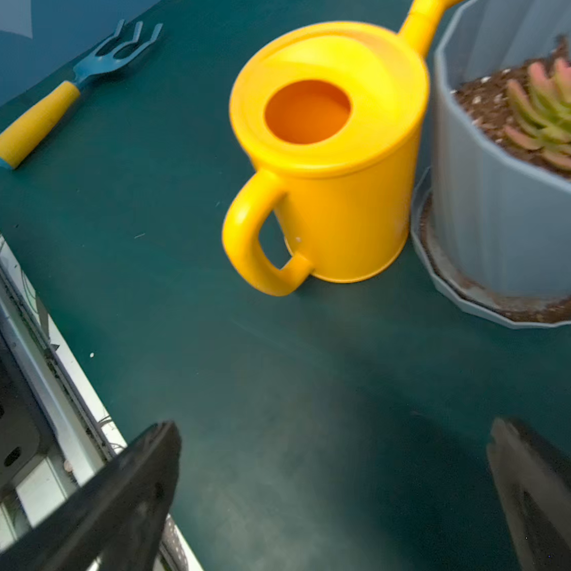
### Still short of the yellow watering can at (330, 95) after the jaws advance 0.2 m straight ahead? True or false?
false

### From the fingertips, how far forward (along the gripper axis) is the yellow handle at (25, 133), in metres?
About 0.282 m.

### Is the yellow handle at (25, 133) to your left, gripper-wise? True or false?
true

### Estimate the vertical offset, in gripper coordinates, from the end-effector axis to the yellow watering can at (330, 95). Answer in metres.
Up 0.076 m.

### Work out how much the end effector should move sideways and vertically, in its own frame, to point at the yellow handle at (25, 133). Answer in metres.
Left 0.300 m, up 0.035 m.

